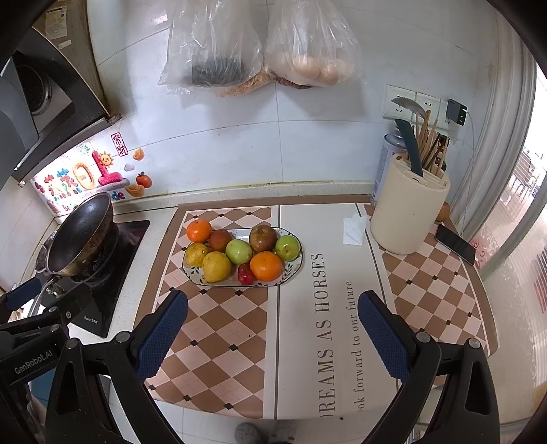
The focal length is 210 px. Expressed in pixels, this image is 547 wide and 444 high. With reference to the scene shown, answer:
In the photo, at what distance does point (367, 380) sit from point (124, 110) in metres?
0.82

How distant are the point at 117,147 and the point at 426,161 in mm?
804

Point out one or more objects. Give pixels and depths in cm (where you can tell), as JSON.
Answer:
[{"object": "spray can", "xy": [384, 160]}, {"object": "phone", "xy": [455, 244]}, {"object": "tissue", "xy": [353, 229], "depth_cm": 48.9}, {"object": "cream utensil holder", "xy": [408, 211], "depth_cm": 36.4}]

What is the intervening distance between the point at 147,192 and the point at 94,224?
0.22 metres

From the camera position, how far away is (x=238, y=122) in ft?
1.50

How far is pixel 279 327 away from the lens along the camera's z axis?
373 mm

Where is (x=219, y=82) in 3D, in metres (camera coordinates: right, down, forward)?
(-0.092, -0.264, 0.297)

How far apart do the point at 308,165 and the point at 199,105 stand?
0.33m

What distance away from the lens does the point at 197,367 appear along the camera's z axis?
0.32m

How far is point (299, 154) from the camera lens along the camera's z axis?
52.4 cm

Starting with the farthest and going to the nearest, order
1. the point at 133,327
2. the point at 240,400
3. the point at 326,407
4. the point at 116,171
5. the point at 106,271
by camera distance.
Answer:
1. the point at 116,171
2. the point at 106,271
3. the point at 133,327
4. the point at 240,400
5. the point at 326,407

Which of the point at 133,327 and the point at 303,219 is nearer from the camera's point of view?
the point at 133,327

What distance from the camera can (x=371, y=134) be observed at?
0.46m

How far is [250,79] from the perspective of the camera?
1.083 ft

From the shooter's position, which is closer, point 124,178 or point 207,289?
point 207,289

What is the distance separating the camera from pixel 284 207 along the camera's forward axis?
589 millimetres

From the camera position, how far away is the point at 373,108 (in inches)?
15.95

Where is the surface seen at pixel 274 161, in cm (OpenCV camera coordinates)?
(0.5, -18.8, 54.2)
